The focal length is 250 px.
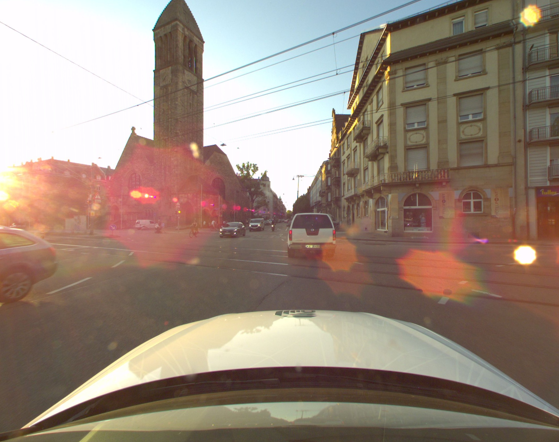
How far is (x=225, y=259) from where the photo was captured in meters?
9.99

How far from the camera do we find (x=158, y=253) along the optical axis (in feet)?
40.0

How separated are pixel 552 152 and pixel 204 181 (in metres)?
49.7

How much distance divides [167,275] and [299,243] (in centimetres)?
430

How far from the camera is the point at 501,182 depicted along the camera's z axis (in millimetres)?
17767

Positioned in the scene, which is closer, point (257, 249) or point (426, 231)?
point (257, 249)

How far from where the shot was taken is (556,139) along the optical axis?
1607 cm

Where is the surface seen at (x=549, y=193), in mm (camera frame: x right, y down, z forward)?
(19632, -2002, 16890)

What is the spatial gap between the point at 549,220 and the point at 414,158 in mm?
14674

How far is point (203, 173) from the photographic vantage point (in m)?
58.1

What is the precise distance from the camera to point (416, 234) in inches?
807

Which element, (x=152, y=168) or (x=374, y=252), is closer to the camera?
(x=374, y=252)

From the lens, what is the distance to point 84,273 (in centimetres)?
775

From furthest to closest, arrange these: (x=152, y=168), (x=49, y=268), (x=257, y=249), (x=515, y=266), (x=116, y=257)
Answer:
(x=152, y=168), (x=257, y=249), (x=116, y=257), (x=515, y=266), (x=49, y=268)

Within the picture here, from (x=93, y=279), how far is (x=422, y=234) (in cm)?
2169

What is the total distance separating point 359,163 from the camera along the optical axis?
3226 cm

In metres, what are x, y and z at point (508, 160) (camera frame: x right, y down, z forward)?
(17.13, -4.44, 17.50)

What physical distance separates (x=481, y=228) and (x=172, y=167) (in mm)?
49479

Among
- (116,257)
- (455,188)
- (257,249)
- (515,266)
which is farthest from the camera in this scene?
(455,188)

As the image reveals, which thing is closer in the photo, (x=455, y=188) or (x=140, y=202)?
(x=455, y=188)

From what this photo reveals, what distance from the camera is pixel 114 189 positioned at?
193 ft

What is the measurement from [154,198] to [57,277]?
5123 centimetres

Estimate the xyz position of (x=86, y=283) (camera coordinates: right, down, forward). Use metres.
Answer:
(-4.80, 1.55, 6.48)
